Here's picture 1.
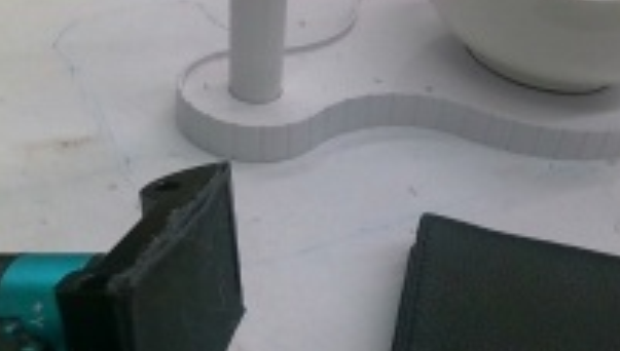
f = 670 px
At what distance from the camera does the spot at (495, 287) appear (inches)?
roughly 7.5 inches
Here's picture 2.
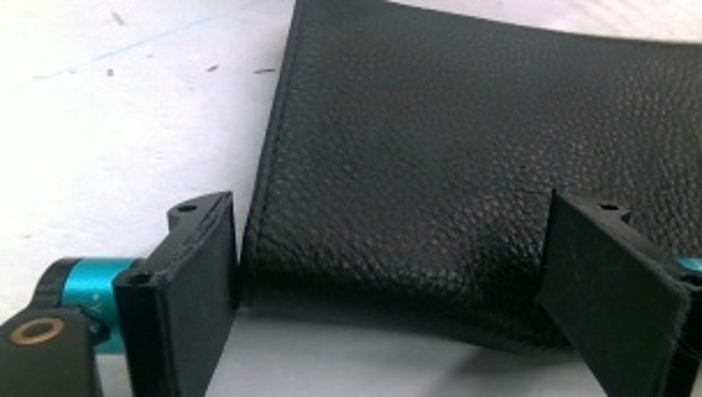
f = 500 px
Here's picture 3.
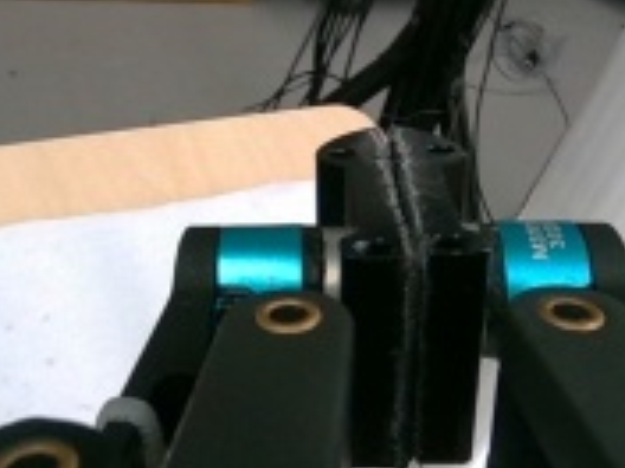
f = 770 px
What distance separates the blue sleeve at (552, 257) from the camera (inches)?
roughly 3.6 inches
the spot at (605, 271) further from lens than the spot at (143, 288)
no
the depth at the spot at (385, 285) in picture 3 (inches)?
roughly 3.5 inches
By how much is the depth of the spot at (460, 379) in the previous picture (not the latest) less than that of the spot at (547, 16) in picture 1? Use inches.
5.3 inches
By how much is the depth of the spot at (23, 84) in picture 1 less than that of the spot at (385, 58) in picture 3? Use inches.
40.8 inches
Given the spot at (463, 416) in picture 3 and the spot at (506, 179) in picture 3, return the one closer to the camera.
the spot at (463, 416) in picture 3
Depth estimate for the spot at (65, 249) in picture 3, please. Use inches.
roughly 15.7 inches
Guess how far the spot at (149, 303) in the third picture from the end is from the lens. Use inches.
roughly 3.0 inches
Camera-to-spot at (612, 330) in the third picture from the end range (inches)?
roughly 7.1 inches
